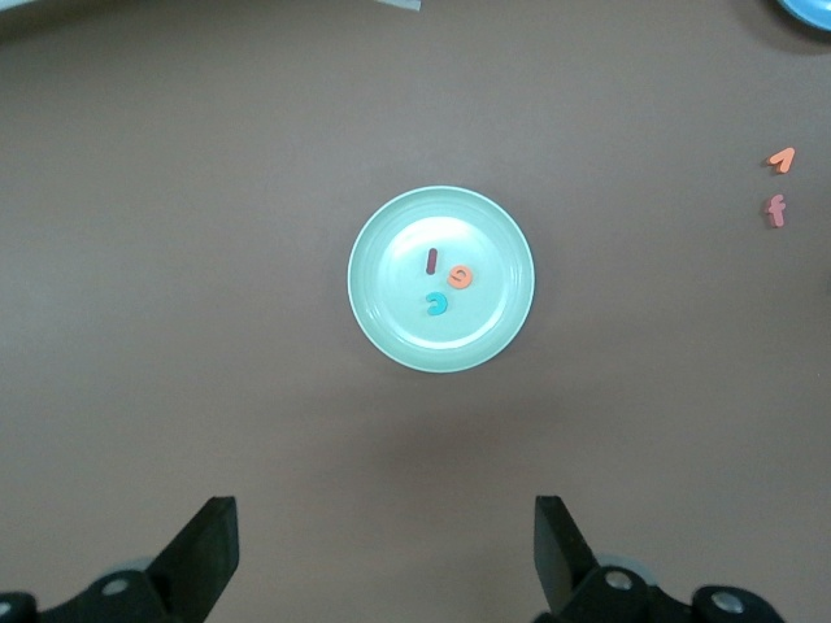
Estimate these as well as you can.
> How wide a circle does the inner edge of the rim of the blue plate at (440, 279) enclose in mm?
about 185 millimeters
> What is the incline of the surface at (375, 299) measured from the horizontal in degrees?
about 26°
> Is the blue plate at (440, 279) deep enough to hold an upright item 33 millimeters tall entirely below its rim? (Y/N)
N
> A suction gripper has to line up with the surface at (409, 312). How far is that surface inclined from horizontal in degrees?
about 1°
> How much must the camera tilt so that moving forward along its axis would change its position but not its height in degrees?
about 84°
